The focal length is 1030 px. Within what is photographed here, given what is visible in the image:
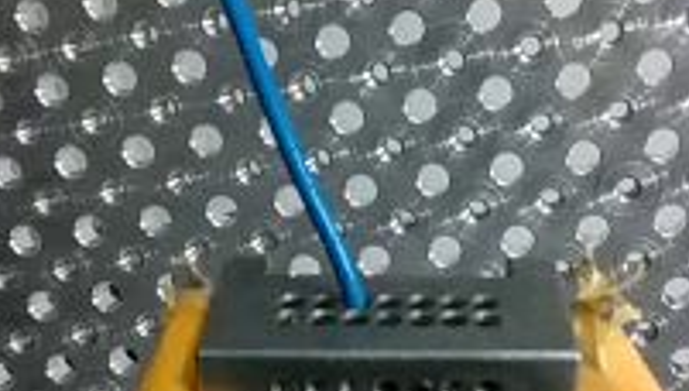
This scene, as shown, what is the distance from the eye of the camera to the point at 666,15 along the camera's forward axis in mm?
286

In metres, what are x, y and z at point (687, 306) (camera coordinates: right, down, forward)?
(0.102, 0.033, 0.302)

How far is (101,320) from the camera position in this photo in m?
0.320

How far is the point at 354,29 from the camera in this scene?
304 mm

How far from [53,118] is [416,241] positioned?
11.3cm

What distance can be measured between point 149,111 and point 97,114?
0.048 feet

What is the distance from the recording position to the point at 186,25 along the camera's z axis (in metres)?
0.302

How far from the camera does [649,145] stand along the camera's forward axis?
294 millimetres

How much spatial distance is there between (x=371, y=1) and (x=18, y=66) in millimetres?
103

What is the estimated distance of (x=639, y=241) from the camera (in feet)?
0.985

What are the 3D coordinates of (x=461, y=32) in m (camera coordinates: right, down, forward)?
(0.033, -0.046, 0.298)

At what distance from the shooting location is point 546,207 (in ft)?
0.997

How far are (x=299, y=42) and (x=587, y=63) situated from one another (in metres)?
0.083

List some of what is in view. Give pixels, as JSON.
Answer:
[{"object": "grey perforated connector", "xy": [382, 358]}]

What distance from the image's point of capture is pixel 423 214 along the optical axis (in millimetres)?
311
